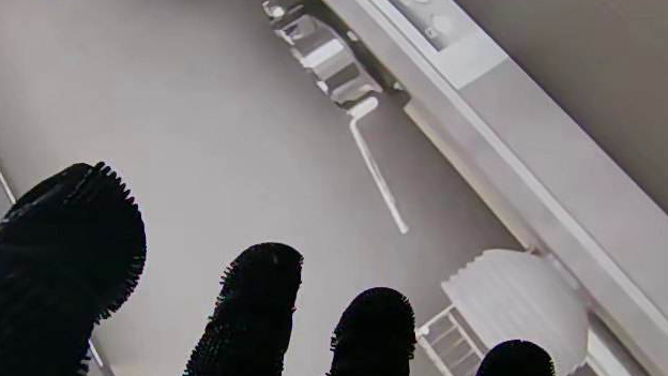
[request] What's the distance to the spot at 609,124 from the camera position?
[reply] 447 mm
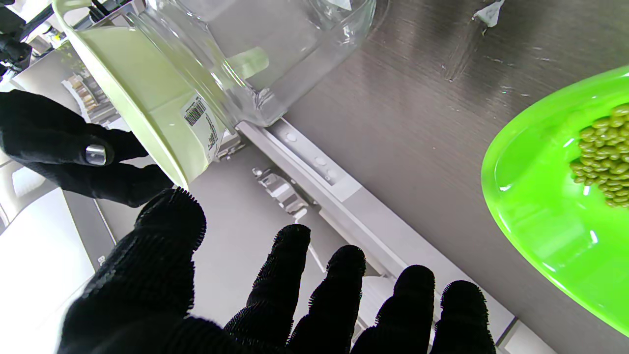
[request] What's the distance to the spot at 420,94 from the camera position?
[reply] 226 mm
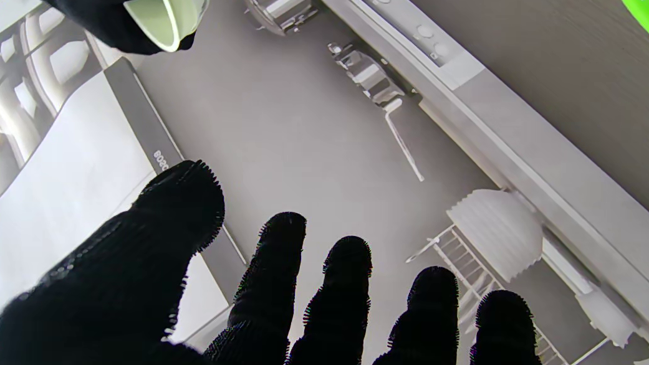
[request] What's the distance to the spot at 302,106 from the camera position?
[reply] 528 mm
